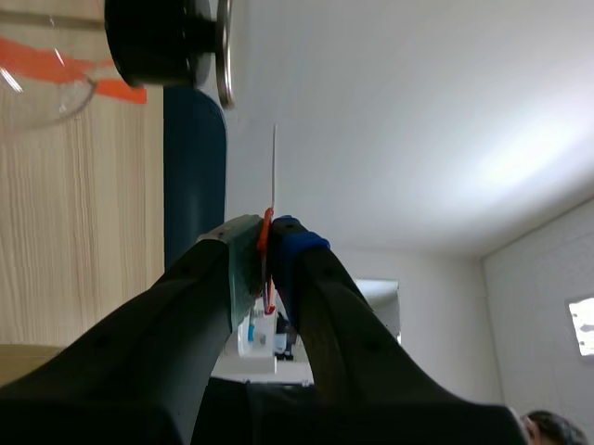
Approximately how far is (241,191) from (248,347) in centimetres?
112.6

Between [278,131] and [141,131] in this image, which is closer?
[141,131]

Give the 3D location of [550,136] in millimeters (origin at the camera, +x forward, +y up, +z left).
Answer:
(1448, 338, -1002)

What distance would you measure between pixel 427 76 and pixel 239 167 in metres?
0.967

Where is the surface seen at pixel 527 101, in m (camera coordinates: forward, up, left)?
(1.292, 0.428, -0.809)

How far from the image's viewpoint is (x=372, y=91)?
4.252 ft

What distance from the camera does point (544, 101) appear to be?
1.286m

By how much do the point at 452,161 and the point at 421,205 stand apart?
44.4 cm

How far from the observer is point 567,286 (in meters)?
1.957

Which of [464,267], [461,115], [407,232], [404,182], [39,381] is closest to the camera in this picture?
[39,381]

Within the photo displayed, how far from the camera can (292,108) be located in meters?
1.402

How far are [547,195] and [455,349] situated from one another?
126.1 centimetres

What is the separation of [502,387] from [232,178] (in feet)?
7.359

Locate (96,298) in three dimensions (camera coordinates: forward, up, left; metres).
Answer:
(0.350, -0.077, 0.201)

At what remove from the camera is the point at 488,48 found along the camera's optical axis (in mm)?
1108

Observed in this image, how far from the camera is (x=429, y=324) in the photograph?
2609 millimetres

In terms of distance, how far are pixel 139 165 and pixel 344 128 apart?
3.829 feet

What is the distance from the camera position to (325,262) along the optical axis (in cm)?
9.0

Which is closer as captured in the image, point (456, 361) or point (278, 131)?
point (278, 131)

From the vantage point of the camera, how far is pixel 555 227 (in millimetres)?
2064

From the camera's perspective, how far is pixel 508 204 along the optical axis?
1.977 meters

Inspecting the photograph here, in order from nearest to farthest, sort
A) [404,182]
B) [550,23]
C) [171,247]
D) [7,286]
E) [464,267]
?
[7,286], [171,247], [550,23], [404,182], [464,267]

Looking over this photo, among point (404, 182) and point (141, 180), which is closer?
point (141, 180)
